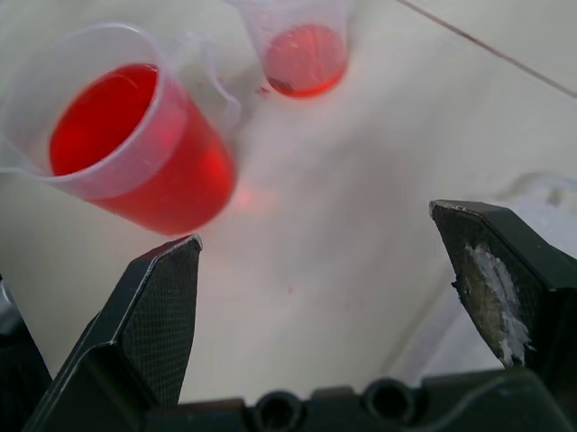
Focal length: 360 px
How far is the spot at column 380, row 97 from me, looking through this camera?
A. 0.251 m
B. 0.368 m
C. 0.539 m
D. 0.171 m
A
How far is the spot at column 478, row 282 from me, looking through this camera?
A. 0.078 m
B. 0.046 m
A
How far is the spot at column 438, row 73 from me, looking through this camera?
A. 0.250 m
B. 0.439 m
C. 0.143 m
A
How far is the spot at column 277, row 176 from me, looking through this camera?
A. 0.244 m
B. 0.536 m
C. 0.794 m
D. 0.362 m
A
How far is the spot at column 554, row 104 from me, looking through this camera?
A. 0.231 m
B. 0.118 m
A
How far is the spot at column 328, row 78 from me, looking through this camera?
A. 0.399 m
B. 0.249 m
B
